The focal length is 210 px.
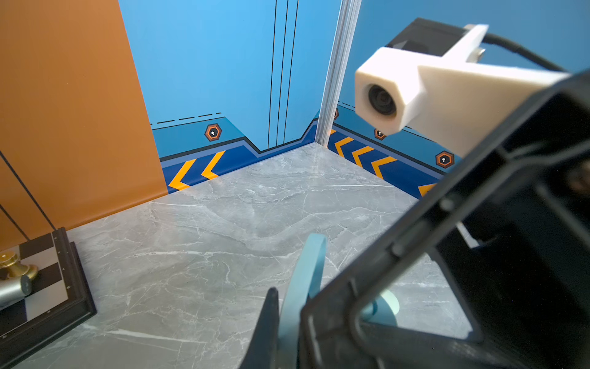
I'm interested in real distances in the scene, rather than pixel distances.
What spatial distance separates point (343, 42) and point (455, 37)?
0.694 metres

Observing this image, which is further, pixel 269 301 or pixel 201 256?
pixel 201 256

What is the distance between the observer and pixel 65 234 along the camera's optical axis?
0.339 meters

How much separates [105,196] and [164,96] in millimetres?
232

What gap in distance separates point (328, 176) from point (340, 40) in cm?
42.1

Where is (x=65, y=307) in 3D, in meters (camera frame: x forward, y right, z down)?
(0.263, -0.285, 0.151)

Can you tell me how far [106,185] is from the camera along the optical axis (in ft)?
1.396

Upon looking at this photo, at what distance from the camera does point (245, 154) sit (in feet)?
2.120

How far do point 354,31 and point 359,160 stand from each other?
40.1 centimetres

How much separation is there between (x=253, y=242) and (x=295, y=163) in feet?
1.066

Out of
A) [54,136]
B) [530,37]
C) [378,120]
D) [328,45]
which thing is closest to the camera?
[378,120]

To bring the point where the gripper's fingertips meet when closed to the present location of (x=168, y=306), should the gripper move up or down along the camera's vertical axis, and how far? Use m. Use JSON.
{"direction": "down", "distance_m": 0.126}

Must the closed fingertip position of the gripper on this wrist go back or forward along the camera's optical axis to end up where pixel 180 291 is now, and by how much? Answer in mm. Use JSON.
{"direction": "forward", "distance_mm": 234}

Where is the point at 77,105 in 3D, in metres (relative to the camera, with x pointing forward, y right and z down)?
(0.344, -0.352, -0.118)

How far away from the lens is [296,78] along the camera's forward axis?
25.64 inches

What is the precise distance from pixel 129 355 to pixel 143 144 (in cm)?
34.7

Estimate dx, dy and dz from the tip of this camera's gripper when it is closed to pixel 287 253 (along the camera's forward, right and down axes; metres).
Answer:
(0.315, -0.003, 0.084)

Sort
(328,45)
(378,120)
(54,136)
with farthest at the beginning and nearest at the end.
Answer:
(328,45), (54,136), (378,120)

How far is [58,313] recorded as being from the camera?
0.259m

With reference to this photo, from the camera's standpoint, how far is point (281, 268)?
0.382 metres

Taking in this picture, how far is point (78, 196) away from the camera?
40.3cm

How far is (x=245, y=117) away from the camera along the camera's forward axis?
0.587 metres

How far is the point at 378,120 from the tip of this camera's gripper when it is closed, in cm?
10.2

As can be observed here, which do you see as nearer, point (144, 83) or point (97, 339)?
point (97, 339)

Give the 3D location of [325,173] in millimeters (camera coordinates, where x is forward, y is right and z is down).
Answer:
(657, 115, -23)

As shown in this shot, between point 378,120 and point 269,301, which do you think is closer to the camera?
point 269,301

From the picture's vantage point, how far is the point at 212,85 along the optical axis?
0.485 meters
